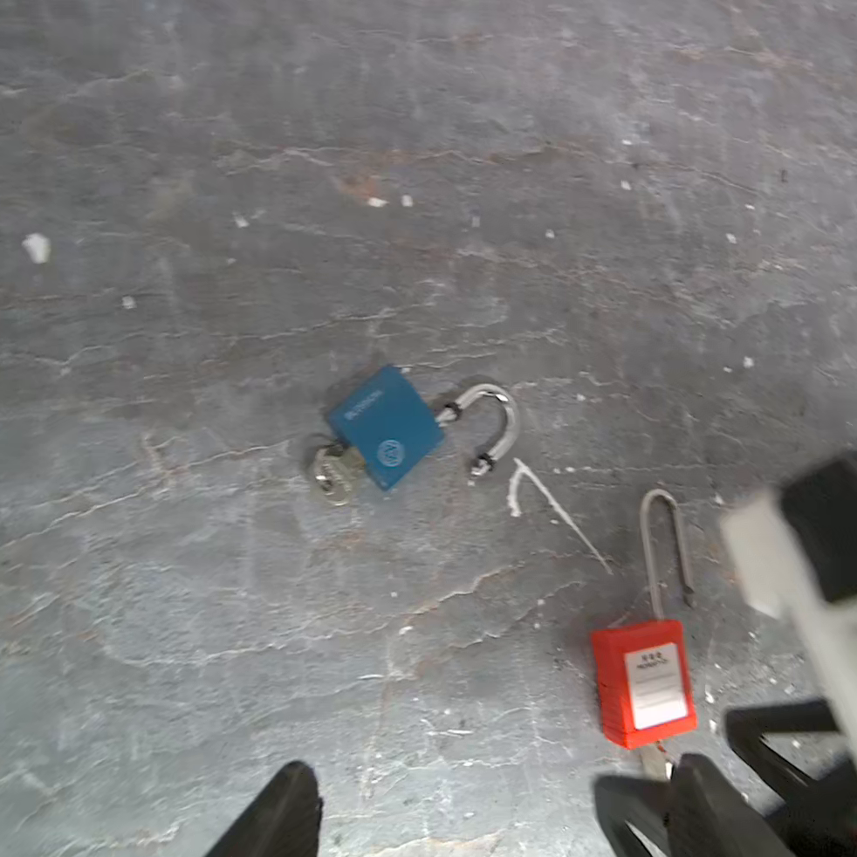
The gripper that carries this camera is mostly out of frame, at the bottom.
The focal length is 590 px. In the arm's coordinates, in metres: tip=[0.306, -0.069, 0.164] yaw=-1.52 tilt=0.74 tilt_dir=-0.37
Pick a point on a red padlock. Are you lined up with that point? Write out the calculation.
Red padlock: at (645, 691)
Going straight down, the gripper lands at: (356, 680)
Offset right in the picture: about 0.122 m
Offset up in the picture: about -0.009 m
Picture right, in the arm's axes = (cos(yaw), sin(yaw)) = (cos(-1.52), sin(-1.52)) = (0.051, -0.999)
Picture up, in the arm's axes = (-sin(yaw), cos(yaw)) = (0.999, 0.051)
Move = offset right * picture right + offset up * picture up = 0.122 * (0.051, -0.999) + (-0.009) * (0.999, 0.051) = (-0.003, -0.122) m
New position = tip + move = (0.306, -0.069) + (-0.003, -0.122) = (0.303, -0.191) m
Length of the move = sqrt((-0.003)^2 + (-0.122)^2) = 0.122 m
Lined up (within 0.02 m)? 0.122 >= 0.02, so no
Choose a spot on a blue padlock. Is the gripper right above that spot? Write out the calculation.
Blue padlock: at (388, 429)
Going straight down, the gripper lands at: (356, 680)
Offset right in the picture: about 0.007 m
Offset up in the picture: about 0.093 m
Picture right, in the arm's axes = (cos(yaw), sin(yaw)) = (cos(-1.52), sin(-1.52)) = (0.051, -0.999)
Picture up, in the arm's axes = (-sin(yaw), cos(yaw)) = (0.999, 0.051)
Move = offset right * picture right + offset up * picture up = 0.007 * (0.051, -0.999) + 0.093 * (0.999, 0.051) = (0.093, -0.002) m
New position = tip + move = (0.306, -0.069) + (0.093, -0.002) = (0.399, -0.071) m
Length of the move = sqrt(0.093^2 + (-0.002)^2) = 0.093 m
Lined up (within 0.02 m)? 0.093 >= 0.02, so no
